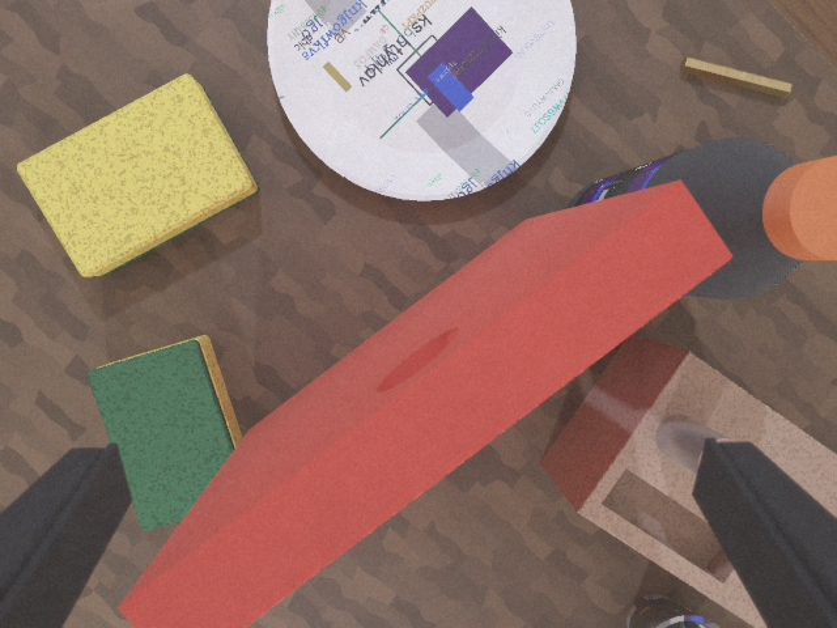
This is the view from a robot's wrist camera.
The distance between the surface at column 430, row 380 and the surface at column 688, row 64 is 27 cm.
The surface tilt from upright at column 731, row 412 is 90 degrees.
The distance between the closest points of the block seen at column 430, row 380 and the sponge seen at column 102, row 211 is 10 cm.
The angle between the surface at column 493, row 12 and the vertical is 90 degrees.
